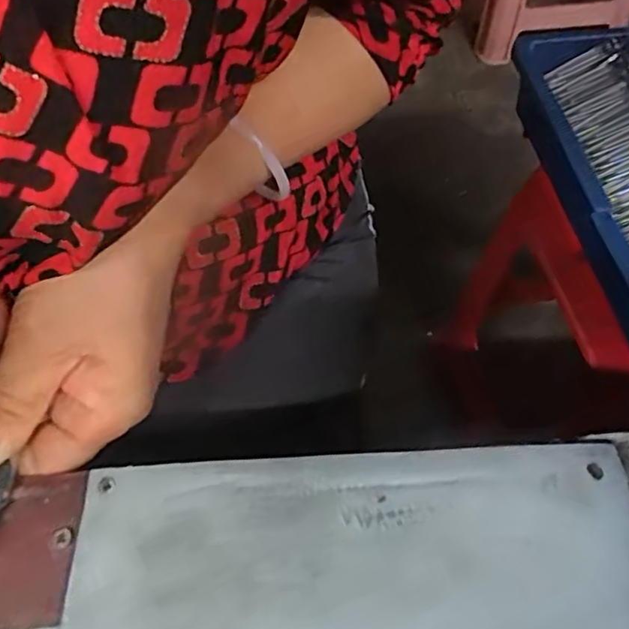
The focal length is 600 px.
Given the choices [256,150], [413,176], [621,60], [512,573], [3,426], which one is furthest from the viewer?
[413,176]

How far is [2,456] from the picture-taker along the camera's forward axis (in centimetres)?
23.8

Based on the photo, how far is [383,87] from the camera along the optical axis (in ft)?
1.002

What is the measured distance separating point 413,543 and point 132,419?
116 millimetres

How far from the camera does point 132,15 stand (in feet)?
0.545

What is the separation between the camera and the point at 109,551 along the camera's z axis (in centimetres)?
22.4

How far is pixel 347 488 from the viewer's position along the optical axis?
0.229 meters

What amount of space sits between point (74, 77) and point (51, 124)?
16 millimetres

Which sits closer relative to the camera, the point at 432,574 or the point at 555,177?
the point at 432,574

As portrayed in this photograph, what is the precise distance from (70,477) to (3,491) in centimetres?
2.2

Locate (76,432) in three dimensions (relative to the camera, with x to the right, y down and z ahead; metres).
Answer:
(-0.088, 0.042, 0.238)

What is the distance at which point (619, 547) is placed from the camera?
0.698ft

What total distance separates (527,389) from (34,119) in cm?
77.8

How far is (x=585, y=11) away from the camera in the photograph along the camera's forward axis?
119.6 cm

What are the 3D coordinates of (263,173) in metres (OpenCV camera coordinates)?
(-0.023, -0.067, 0.278)

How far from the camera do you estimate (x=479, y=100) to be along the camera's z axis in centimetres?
126.2

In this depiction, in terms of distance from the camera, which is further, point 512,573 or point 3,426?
point 3,426

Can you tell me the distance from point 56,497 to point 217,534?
6.5 centimetres

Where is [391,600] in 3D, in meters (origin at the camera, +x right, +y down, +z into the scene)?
(0.027, 0.094, 0.211)

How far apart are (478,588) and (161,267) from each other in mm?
167

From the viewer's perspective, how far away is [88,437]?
0.239 metres

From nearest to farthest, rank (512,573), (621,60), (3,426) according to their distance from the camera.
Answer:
(512,573) < (3,426) < (621,60)
